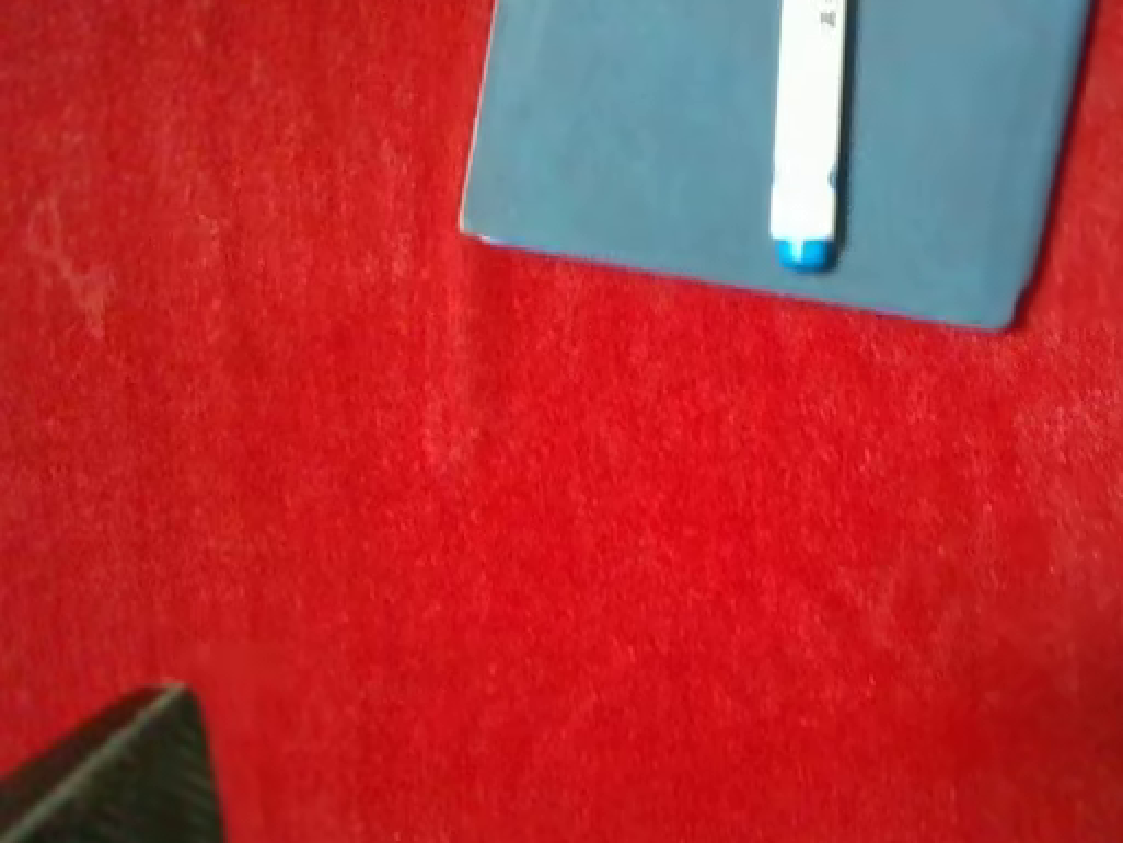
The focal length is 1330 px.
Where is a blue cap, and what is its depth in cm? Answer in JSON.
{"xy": [811, 257], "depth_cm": 34.8}
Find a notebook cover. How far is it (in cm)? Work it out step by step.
Position in the image: (624, 117)
Edge pixels: (494, 30), (1064, 122)
Size in the image = √((1064 − 494)² + (122 − 30)²) = 577 px
Actual size ≈ 15.5 cm
Depth = focal length × actual size ÷ size in the image = 1330 × 15.5 ÷ 577 = 35.7 cm
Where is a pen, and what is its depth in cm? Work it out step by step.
Position in the image: (811, 193)
Edge pixels: (777, 87), (842, 90)
Size in the image = √((842 − 777)² + (90 − 87)²) = 65 px
Actual size ≈ 1.7 cm
Depth = focal length × actual size ÷ size in the image = 1330 × 1.7 ÷ 65 = 34.8 cm
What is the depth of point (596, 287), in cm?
38.2
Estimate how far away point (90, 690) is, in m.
0.397
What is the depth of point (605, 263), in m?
0.380
